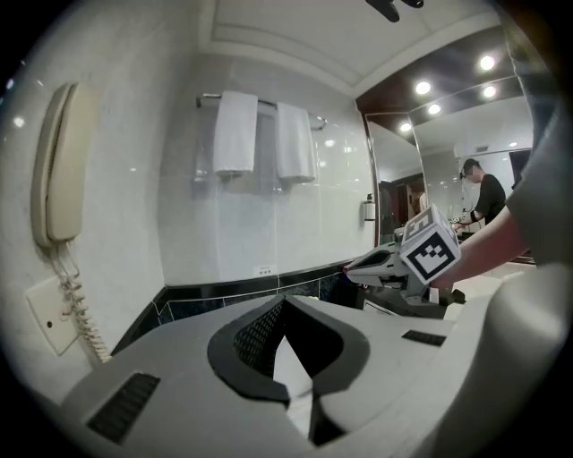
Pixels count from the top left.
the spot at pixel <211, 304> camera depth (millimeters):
466
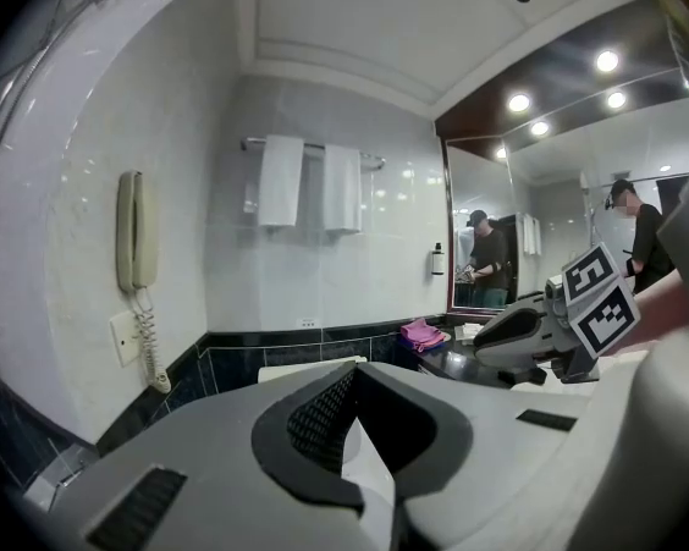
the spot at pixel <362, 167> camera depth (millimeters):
769
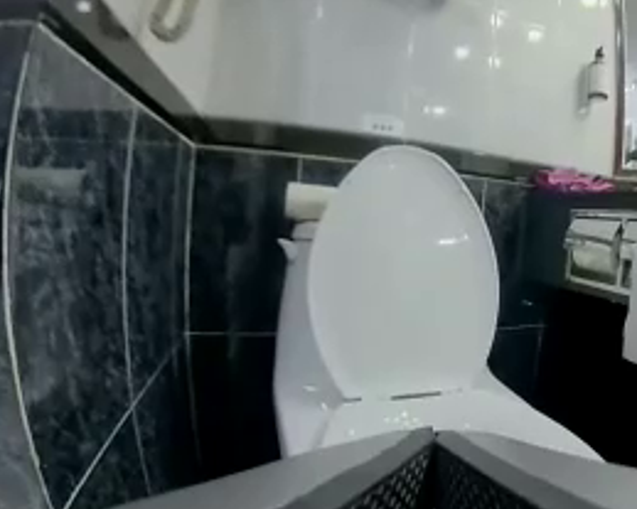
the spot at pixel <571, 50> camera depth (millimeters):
844
